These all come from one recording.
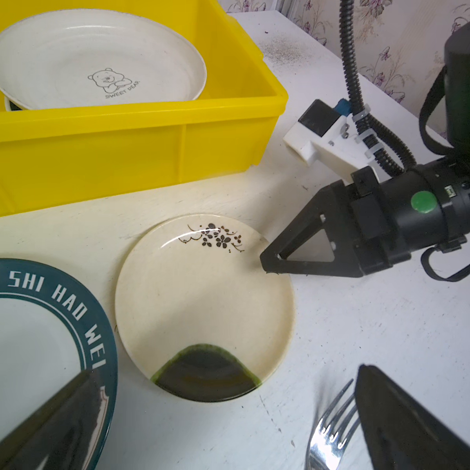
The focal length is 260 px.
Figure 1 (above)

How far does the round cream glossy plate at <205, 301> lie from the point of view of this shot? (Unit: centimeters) 24 centimetres
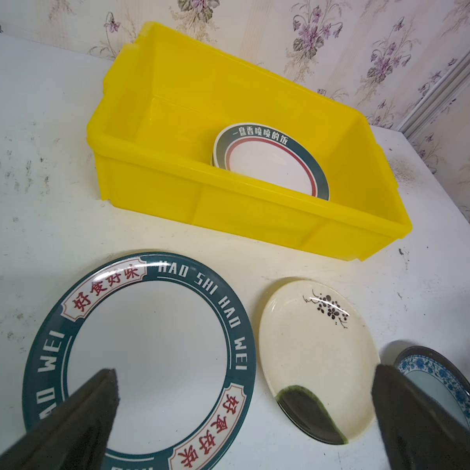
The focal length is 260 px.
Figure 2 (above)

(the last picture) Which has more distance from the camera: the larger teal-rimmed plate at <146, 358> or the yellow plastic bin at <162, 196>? the yellow plastic bin
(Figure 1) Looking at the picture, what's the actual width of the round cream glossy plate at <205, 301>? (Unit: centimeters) 15 centimetres
